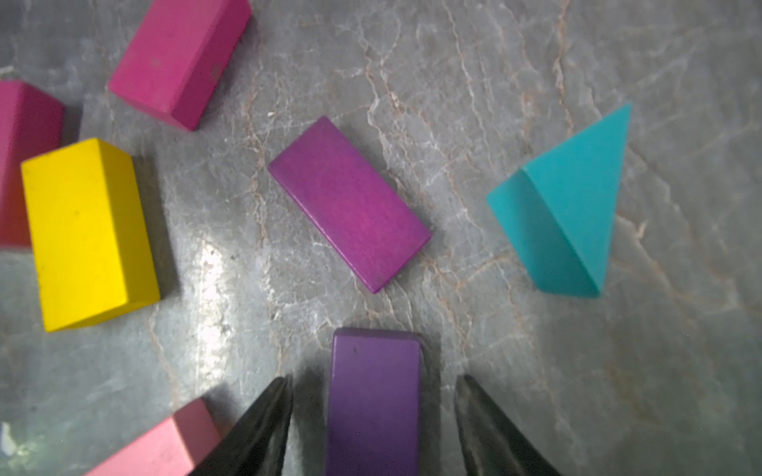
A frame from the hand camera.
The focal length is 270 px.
[request] The gripper should point straight at the yellow brick at 89,234. How far must it move in each in-plane direction? Say it as you would aloud.
[reply] left one hundred one millimetres and up forty-six millimetres
[request] For alignment with the teal wedge, how much vertical motion in the tool frame does the gripper need? Say it as you would aloud.
[reply] up sixty millimetres
[request] How far away is the plum brick at 349,202 from the hand's fingertips? Say it as you would aloud.
[reply] sixty-three millimetres
[request] how far to strafe and how far to raise or lower to aim at the pink brick at 165,444
Say it as you would aloud.
[reply] left sixty-seven millimetres and down five millimetres
[request] How far does the dark purple brick at 374,404 sit from the gripper fingertips? Say it as you would aloud.
[reply] nine millimetres
[request] What is the lateral distance, with direction, from the gripper tips to the teal wedge? Say it as you would aloud.
[reply] right fifty-seven millimetres
[request] How far is it, along the gripper's heading, from the fingertips to the yellow brick at 89,234? Say it as you would aloud.
[reply] twenty-one millimetres
